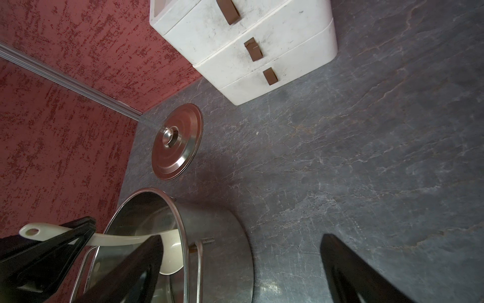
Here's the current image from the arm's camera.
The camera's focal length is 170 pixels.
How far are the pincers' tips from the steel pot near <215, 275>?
Right now, the steel pot near <215, 275> is 7.1 in from the gripper tips.

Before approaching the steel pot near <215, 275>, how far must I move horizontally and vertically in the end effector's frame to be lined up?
The alignment correction needed for the steel pot near <215, 275> in the gripper frame is 1.3 in to the left and 6.4 in down.

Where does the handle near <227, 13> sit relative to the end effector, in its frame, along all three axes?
The displacement from the fingertips to the handle near <227, 13> in the end-effector frame is 0.8 in to the left, 5.7 in up and 10.3 in forward.

